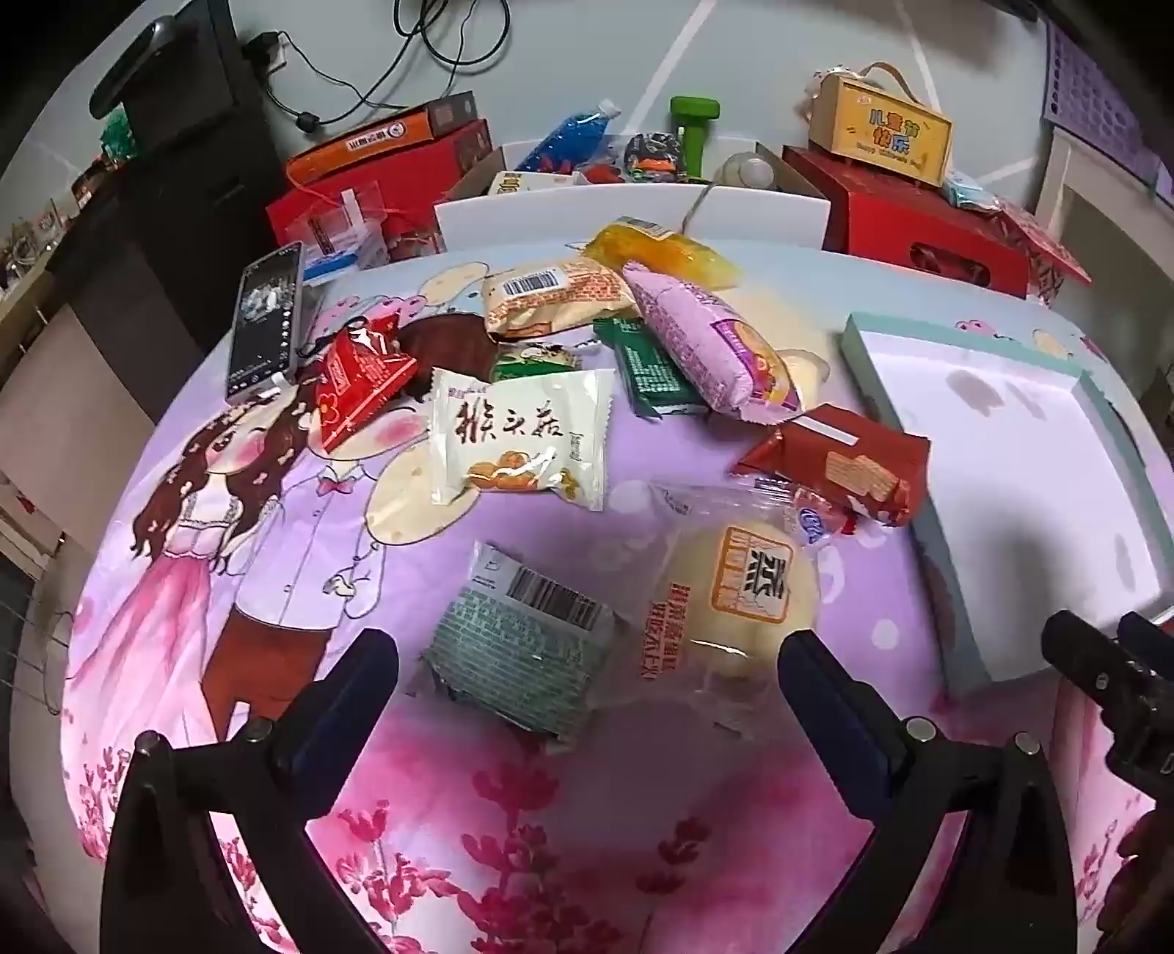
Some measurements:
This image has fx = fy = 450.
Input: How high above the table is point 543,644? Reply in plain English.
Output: It's 0.025 meters up.
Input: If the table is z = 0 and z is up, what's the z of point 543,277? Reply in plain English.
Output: It's 0.037 meters up.
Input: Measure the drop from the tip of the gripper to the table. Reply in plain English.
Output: The tips are 0.043 meters up.
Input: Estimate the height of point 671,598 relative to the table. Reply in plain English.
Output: Its height is 0.039 meters.
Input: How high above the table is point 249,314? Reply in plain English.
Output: It's 0.041 meters up.
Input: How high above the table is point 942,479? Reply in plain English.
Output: It's 0.000 meters up.
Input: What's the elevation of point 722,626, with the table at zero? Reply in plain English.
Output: It's 0.038 meters up.
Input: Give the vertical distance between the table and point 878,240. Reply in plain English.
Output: Its height is 0.000 meters.
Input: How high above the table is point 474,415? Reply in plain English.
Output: Its height is 0.030 meters.
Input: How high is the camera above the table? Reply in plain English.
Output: It's 0.171 meters up.
